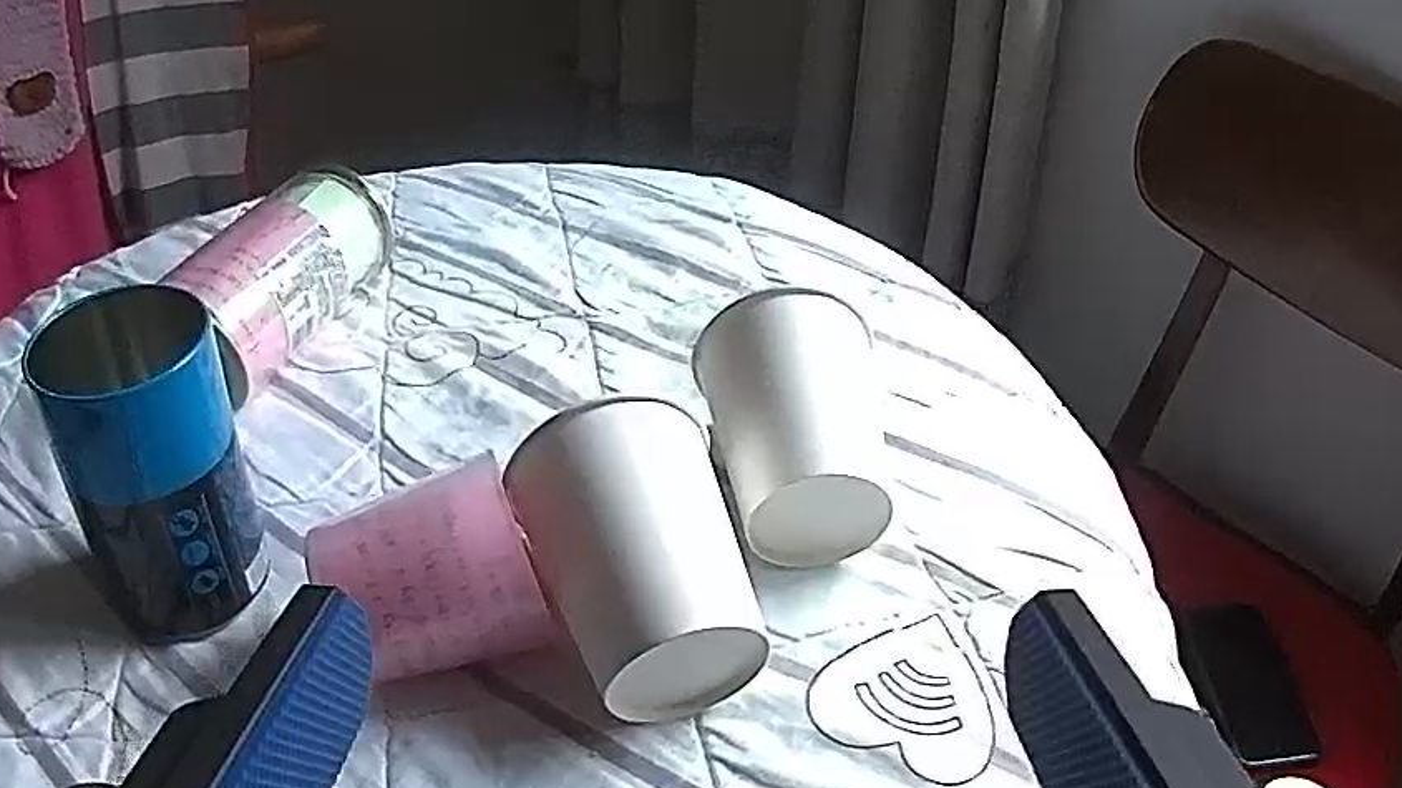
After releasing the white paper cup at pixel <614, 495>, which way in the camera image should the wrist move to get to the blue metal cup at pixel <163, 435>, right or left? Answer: Left
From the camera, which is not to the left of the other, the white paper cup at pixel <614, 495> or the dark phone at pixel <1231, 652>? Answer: The dark phone
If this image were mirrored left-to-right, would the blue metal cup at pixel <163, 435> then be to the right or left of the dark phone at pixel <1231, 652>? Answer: Right
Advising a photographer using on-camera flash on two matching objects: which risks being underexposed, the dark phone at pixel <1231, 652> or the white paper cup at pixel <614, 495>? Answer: The dark phone
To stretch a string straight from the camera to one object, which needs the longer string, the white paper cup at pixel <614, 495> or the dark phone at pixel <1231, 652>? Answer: The dark phone
